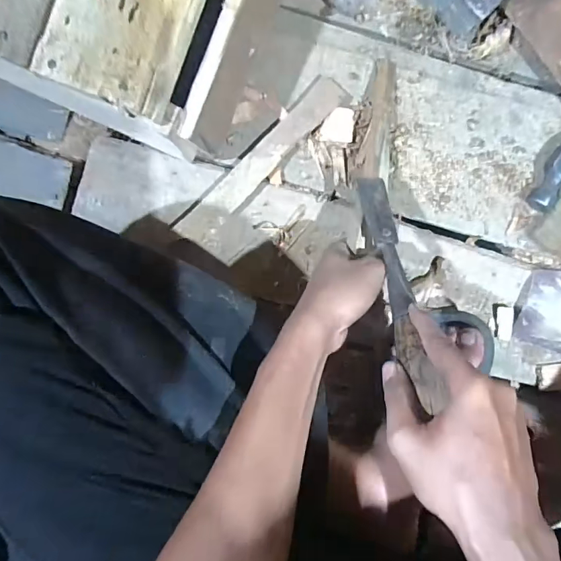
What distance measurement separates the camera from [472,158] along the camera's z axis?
480 mm

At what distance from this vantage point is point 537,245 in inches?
18.69

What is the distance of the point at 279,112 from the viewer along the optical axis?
48.8 centimetres

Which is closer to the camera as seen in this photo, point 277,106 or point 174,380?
point 174,380

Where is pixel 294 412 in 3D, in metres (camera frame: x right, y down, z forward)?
(0.012, 0.100, 0.324)

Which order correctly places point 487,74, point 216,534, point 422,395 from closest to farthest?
1. point 216,534
2. point 422,395
3. point 487,74

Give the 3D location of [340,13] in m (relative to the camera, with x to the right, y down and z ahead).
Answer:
(0.067, -0.292, 0.472)

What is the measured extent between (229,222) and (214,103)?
123mm

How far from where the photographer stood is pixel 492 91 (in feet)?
1.560

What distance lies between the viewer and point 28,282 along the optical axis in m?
0.281

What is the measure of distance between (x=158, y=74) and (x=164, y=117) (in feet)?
0.115

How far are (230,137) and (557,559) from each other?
0.465 m

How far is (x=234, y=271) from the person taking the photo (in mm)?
493

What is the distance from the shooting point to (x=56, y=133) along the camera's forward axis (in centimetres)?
50.4

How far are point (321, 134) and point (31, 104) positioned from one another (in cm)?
31.3

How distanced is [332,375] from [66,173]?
37.1 centimetres

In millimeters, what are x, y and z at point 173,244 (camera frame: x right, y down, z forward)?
(-115, -39, 487)

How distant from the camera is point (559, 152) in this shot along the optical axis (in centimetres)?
45.7

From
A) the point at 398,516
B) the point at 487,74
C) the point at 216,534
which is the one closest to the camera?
the point at 216,534

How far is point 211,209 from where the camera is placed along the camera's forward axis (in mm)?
483

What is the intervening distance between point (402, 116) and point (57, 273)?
1.271 ft

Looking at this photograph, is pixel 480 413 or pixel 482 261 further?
pixel 482 261

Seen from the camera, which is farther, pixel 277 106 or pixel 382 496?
pixel 277 106
